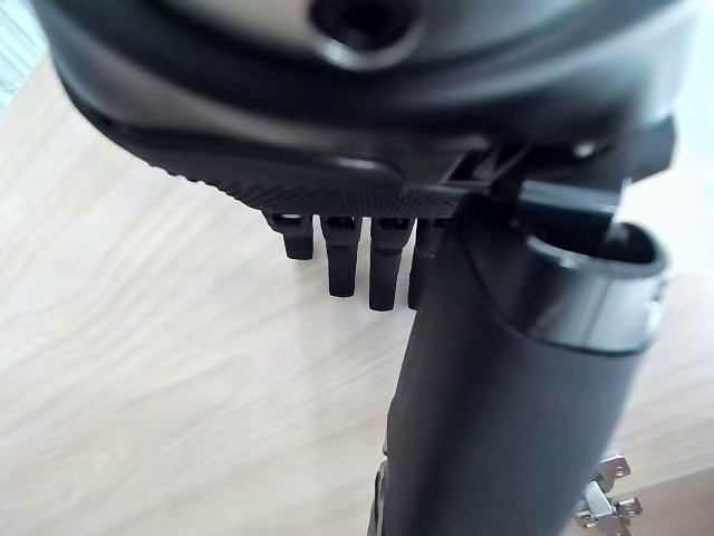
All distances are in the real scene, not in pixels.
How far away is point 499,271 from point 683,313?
17.8 centimetres

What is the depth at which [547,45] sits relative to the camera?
0.035 metres

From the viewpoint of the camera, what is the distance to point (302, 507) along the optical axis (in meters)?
0.267

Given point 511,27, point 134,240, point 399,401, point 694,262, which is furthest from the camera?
point 134,240

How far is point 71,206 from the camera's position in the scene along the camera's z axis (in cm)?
19.0

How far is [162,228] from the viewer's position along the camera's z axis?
187 mm

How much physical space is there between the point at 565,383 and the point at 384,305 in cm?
13.7

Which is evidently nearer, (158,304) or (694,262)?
(694,262)

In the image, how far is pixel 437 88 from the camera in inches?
1.56

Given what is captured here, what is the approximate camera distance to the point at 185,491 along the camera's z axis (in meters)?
0.283

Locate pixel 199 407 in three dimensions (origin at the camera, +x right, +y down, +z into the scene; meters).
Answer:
(-0.125, 0.088, 0.240)

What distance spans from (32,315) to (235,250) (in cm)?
17.2

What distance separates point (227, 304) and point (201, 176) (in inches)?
6.07

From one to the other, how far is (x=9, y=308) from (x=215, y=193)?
19.6cm

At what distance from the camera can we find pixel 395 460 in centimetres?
7.1

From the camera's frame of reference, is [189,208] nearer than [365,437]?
Yes

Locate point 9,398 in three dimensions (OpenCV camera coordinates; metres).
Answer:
(-0.306, 0.096, 0.272)

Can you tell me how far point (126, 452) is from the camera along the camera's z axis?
0.274 m

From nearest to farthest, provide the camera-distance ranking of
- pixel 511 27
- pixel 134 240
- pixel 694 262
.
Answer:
pixel 511 27 < pixel 694 262 < pixel 134 240

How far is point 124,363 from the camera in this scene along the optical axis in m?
0.234

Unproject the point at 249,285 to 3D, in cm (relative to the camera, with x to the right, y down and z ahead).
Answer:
(-7.1, 0.0, 19.4)

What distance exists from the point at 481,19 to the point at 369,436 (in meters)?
0.232
